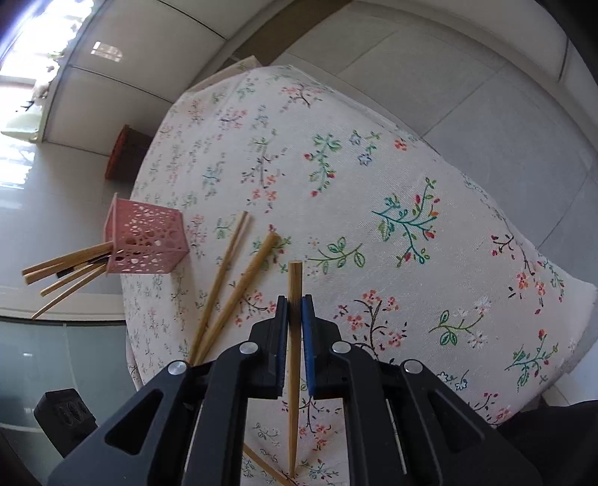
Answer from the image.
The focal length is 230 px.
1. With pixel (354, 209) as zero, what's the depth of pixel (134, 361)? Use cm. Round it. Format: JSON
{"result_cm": 24}
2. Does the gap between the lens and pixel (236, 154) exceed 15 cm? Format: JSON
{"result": true}
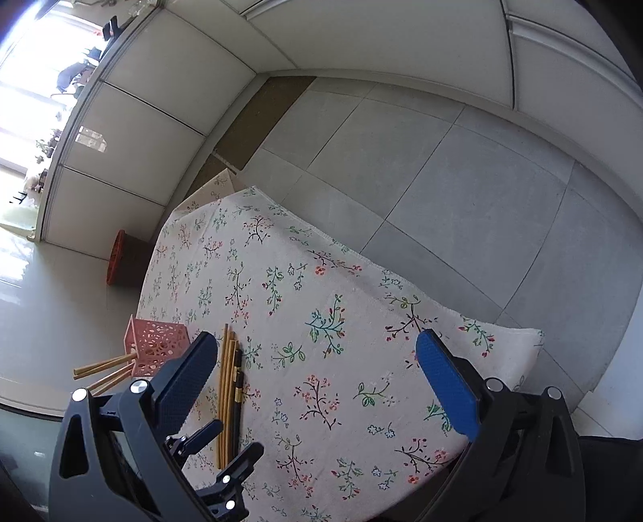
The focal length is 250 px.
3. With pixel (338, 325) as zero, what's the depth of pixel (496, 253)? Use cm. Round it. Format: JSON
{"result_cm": 14}
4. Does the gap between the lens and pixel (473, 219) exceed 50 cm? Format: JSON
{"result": false}
